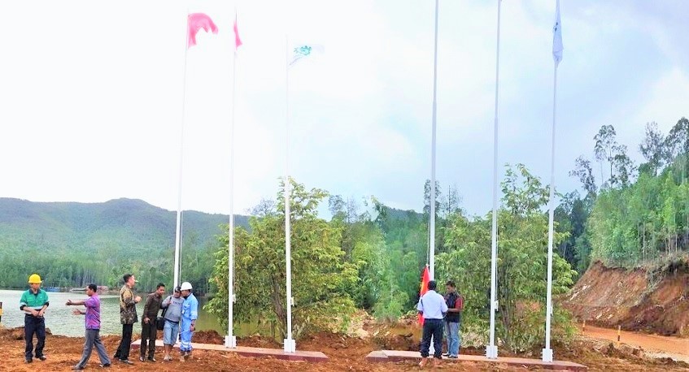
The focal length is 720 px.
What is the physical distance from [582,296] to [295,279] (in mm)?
39620

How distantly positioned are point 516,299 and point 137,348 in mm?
9388

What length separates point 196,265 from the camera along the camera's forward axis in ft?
189

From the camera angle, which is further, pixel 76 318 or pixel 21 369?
pixel 76 318

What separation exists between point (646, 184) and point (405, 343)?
133 ft

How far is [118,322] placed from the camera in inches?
1385

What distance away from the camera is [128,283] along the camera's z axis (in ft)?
40.7

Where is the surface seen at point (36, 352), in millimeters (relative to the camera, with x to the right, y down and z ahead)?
(-5654, 3051, 13180)

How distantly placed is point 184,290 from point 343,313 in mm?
6644

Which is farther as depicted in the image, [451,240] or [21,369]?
[451,240]

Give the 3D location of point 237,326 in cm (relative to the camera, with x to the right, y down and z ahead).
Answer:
(-295, 391, 1989)

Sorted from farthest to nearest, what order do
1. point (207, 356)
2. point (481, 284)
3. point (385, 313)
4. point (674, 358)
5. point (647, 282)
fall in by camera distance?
point (647, 282)
point (385, 313)
point (674, 358)
point (481, 284)
point (207, 356)

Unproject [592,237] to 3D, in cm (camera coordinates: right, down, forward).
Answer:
(2052, 427, 5944)

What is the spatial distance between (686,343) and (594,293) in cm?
1791

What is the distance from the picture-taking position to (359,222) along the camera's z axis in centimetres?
5469

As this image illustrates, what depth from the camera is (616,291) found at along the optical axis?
49312mm

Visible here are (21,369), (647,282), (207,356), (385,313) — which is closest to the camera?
(21,369)

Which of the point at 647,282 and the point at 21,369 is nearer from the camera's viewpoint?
the point at 21,369

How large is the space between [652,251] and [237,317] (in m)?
38.1

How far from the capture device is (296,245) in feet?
60.5

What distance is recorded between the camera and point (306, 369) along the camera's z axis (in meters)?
13.5

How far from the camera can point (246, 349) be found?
50.4ft

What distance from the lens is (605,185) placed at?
210 feet
